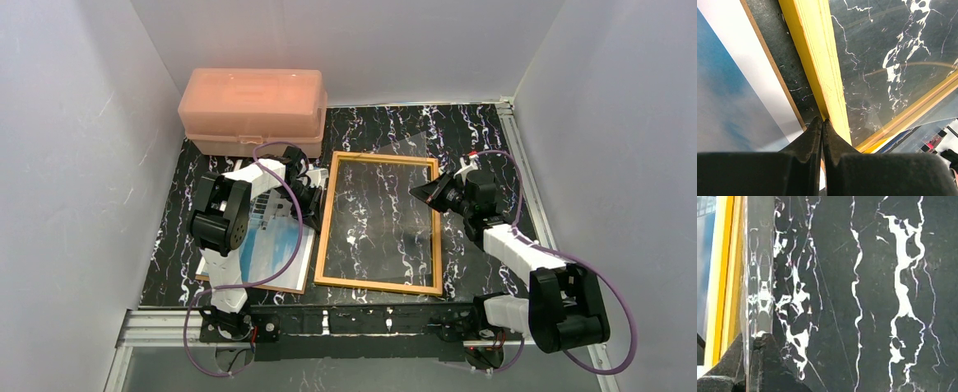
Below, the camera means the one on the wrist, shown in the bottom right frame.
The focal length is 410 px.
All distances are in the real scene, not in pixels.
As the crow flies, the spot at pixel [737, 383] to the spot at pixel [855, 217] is 0.207 m.
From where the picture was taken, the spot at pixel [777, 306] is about 0.344 m away.
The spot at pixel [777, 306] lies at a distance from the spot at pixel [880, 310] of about 0.108 m.
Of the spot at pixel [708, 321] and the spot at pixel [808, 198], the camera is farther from the spot at pixel [708, 321].
